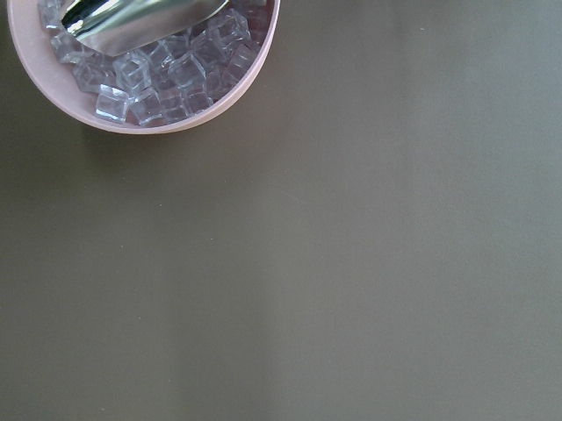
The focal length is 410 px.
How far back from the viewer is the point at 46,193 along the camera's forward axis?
39.7 cm

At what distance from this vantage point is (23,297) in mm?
398

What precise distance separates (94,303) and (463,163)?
374 millimetres

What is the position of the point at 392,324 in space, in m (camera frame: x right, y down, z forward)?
(0.103, 0.107, 0.376)

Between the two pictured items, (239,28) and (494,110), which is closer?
(239,28)

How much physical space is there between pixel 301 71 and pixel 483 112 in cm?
17.2

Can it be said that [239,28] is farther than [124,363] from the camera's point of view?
No

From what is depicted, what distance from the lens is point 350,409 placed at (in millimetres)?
378

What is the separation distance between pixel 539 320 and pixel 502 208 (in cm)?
10.7

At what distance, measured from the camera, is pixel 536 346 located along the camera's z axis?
0.368m

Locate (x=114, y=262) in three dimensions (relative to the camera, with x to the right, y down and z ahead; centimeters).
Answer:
(-16.2, 5.2, 39.3)

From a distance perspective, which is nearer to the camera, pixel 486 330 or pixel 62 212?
pixel 486 330

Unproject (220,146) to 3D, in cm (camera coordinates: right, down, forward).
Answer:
(-5.8, -6.0, 38.7)

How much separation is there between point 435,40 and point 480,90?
62 mm

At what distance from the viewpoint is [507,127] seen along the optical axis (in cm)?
37.1

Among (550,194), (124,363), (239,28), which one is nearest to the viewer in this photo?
(239,28)

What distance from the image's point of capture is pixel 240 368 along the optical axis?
0.385m

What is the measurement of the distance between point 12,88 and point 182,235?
22.5 cm

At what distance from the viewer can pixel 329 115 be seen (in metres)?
0.381

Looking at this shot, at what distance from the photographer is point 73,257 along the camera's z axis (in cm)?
39.5

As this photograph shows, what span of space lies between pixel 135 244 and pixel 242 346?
14.2cm

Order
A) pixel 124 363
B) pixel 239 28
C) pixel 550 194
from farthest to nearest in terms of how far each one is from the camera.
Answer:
1. pixel 124 363
2. pixel 550 194
3. pixel 239 28

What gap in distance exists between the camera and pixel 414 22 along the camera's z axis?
377mm
